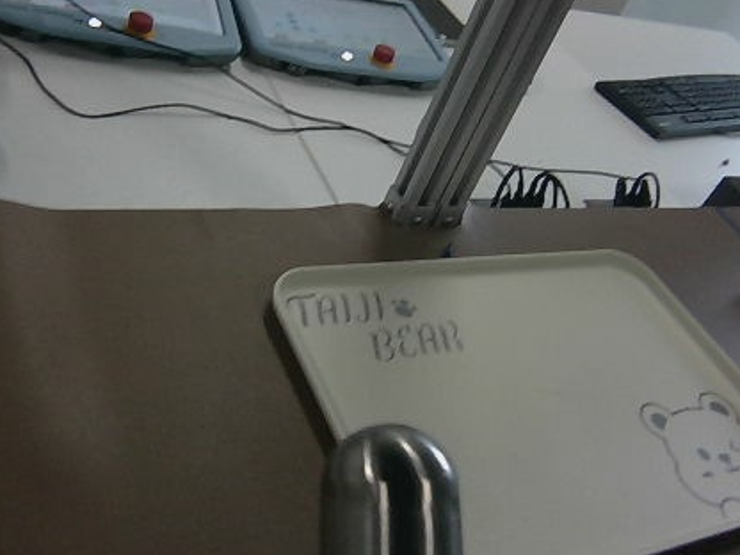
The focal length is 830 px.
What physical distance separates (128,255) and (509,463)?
1.035 ft

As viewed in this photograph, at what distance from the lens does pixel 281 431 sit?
546mm

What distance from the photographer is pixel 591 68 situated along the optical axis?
1.460 m

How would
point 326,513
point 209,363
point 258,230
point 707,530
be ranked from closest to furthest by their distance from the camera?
point 326,513 → point 209,363 → point 707,530 → point 258,230

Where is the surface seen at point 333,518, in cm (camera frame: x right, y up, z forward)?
(-0.6, -4.0, 14.0)

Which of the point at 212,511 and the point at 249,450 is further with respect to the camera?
the point at 249,450

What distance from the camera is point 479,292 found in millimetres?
717

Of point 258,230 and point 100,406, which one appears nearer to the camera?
point 100,406

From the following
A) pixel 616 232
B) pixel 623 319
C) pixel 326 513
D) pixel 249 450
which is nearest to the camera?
pixel 326 513

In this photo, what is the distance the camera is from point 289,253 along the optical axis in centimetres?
67.9

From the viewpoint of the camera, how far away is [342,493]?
0.140 meters

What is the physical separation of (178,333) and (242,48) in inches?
23.27

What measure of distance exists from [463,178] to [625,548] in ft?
0.973

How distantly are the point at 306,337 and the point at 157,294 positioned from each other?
0.114m

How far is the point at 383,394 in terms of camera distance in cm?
60.3

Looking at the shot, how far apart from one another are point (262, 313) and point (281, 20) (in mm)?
620

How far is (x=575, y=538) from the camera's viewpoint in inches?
22.34

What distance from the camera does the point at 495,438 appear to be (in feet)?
1.994

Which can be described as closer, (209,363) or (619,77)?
(209,363)

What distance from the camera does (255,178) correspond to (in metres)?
0.902

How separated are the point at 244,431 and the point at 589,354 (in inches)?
12.68

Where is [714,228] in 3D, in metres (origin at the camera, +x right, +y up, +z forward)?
(0.398, 0.057, 0.974)

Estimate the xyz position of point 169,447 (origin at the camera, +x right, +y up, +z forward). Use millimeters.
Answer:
(-123, -104, 507)
